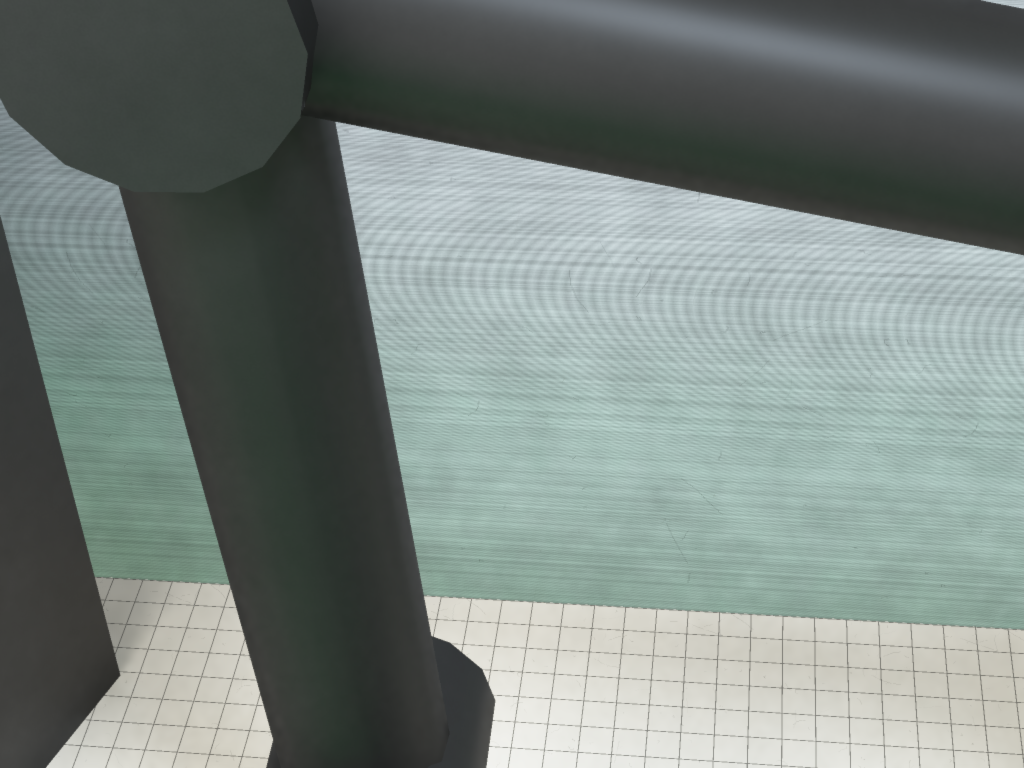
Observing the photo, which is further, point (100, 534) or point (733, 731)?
point (100, 534)

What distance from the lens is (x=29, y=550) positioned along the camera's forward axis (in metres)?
1.078

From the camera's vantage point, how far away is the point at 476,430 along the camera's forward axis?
4.574 ft

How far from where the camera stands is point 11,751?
1112 mm

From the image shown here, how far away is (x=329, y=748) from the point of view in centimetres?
81.5

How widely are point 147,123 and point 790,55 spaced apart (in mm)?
206

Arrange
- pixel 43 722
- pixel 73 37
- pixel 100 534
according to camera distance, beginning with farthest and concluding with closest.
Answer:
pixel 100 534, pixel 43 722, pixel 73 37

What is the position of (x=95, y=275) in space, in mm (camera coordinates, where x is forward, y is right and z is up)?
(1342, -301, 78)

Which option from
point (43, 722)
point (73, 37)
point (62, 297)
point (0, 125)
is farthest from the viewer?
point (62, 297)

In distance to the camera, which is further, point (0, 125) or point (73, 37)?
point (0, 125)

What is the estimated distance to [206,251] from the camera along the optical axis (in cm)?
64.7

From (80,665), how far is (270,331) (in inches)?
21.95

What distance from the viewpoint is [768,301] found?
1.286m

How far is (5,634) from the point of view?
1.076 metres

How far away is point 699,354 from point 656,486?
133 millimetres

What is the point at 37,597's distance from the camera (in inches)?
43.21

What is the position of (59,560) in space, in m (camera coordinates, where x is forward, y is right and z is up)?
(1.110, -0.270, -0.105)

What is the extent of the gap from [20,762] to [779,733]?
1.520 ft

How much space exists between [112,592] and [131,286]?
8.92 inches

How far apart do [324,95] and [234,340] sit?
0.110 metres

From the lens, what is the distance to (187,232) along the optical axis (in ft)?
2.112

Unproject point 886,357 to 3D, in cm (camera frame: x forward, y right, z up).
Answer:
(130.5, 26.3, 1.9)
